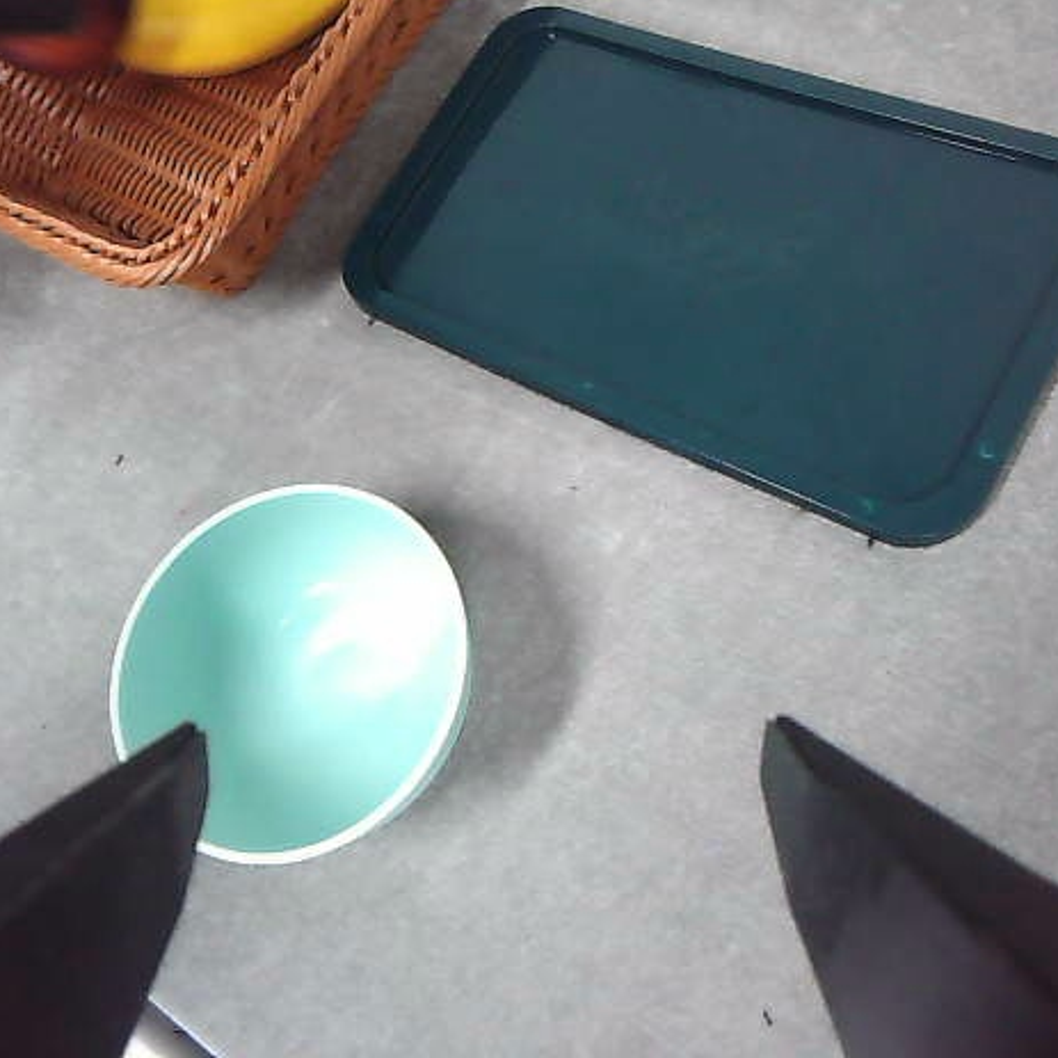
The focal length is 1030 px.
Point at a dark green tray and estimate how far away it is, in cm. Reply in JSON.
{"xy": [741, 259], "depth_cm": 38.9}
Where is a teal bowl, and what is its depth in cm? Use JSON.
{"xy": [293, 670], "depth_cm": 37.9}
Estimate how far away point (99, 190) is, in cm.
48.7
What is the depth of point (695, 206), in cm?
40.2
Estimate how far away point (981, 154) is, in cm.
37.8
